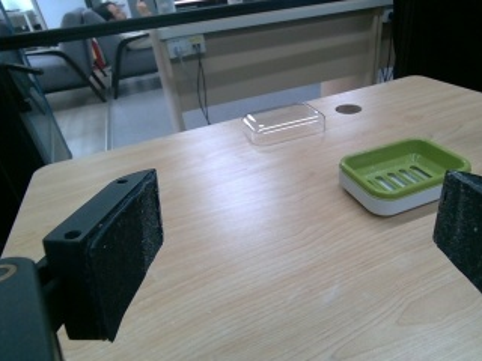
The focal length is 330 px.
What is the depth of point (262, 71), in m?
1.577
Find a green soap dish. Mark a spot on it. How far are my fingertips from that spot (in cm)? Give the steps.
Where the fingertips would meet: at (294, 186), depth ≈ 11.2 cm
Green soap dish: at (392, 175), depth ≈ 40.2 cm
Forward = object depth − fingertip depth = 40.2 − 11.2 = 29.0 cm
Right of the fingertips ≈ 14.6 cm
Down from the fingertips ≈ -0.9 cm
Distance = √(forward² + right² + down²) = √(29.0² + 14.6² + (-0.9)²) = 32.5 cm
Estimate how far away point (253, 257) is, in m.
0.327
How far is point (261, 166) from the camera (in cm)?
47.3
